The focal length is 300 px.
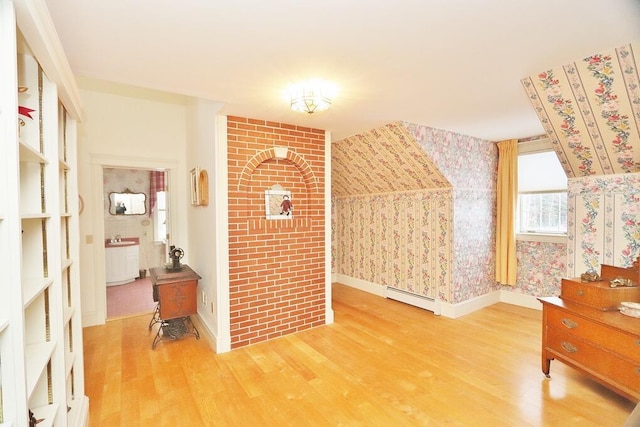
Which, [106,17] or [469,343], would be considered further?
[469,343]

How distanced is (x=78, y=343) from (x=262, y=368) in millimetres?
1269

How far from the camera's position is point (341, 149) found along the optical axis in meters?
4.02

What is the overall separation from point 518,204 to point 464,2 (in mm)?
3463

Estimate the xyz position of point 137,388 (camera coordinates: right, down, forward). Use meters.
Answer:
(-1.32, 1.26, 2.20)

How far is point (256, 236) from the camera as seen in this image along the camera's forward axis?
2.94 metres

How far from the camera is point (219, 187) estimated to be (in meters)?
2.74

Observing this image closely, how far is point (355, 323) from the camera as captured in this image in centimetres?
344

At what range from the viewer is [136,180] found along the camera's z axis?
229 inches

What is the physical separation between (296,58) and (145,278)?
542 centimetres

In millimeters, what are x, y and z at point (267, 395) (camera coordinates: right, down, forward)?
(-365, 1264, 2117)

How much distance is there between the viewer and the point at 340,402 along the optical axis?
2033 millimetres

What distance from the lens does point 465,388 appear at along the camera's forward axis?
217cm

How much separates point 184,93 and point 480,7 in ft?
6.40

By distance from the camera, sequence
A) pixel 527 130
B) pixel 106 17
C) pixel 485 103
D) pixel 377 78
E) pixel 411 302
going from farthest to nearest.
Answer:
pixel 411 302
pixel 527 130
pixel 485 103
pixel 377 78
pixel 106 17

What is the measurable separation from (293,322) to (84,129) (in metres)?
3.14

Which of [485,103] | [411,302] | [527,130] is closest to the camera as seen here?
[485,103]

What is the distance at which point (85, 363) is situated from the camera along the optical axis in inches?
100

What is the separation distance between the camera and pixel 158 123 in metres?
3.82

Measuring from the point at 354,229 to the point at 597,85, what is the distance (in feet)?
11.6

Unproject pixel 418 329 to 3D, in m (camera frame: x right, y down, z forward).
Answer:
(1.05, 1.24, 3.26)

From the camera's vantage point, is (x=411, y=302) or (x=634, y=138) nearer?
(x=634, y=138)
